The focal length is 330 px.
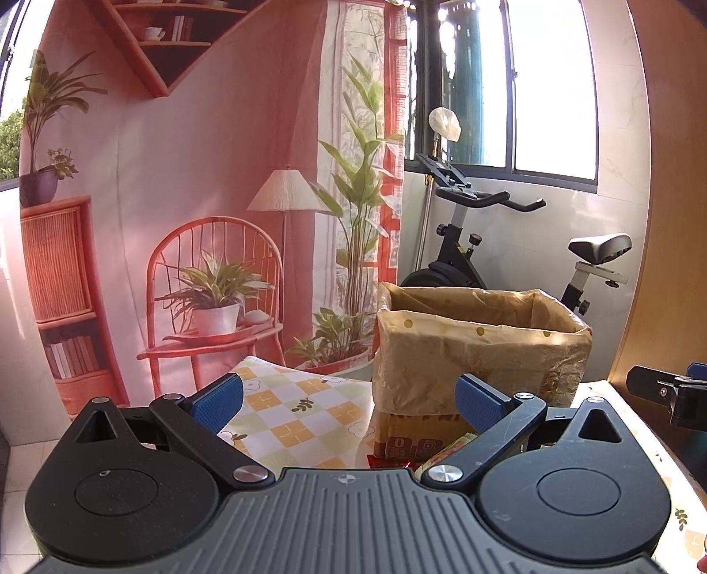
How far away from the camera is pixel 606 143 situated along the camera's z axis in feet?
2.968

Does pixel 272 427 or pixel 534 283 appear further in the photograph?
pixel 534 283

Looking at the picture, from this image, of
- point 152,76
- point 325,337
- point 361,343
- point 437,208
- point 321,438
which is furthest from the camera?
point 437,208

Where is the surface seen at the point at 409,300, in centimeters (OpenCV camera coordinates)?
(10.8, 0.2, 56.2)

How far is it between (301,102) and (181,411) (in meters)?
0.971

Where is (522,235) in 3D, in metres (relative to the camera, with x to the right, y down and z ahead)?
(0.790, -0.288, 1.323)

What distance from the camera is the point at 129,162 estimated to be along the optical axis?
2.004 feet

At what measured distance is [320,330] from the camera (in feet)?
3.704

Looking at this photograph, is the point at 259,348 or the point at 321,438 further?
the point at 259,348

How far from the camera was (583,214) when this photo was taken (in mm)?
1060

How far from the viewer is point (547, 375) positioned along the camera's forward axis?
14.49 inches

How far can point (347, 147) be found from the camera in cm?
98.7

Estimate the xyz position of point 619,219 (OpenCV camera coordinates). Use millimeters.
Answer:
(1061, -312, 931)

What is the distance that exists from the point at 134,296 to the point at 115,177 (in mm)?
306

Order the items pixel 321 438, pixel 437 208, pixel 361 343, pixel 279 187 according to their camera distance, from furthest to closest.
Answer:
pixel 437 208 → pixel 361 343 → pixel 279 187 → pixel 321 438

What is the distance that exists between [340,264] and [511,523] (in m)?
1.077

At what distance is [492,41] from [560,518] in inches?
83.61

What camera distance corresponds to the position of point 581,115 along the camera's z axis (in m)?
1.044

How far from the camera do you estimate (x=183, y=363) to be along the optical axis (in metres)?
0.850

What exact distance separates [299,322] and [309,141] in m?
0.571

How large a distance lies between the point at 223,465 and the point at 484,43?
2.175 meters

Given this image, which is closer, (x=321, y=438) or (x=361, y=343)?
(x=321, y=438)

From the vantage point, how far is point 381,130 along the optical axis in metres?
1.044
